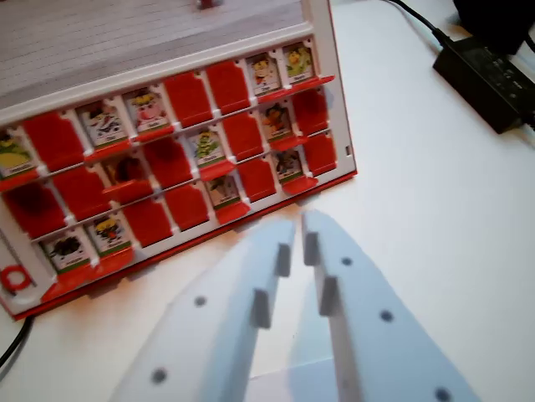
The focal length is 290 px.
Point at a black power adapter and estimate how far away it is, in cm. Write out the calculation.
Location: (489, 79)
Endpoints: (468, 102), (510, 61)
Size in pixels = √((510 − 468)² + (102 − 61)²) = 59 px
Physical size ≈ 6.5 cm
Distance from the camera = focal length × physical size ÷ size in pixels = 290 × 6.5 ÷ 59 = 31.9 cm
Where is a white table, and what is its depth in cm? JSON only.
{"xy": [435, 218], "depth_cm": 26.9}
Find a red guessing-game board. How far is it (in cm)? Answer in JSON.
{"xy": [180, 142], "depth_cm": 22.4}
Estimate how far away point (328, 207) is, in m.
0.274
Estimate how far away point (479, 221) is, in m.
0.267
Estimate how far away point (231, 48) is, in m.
0.217
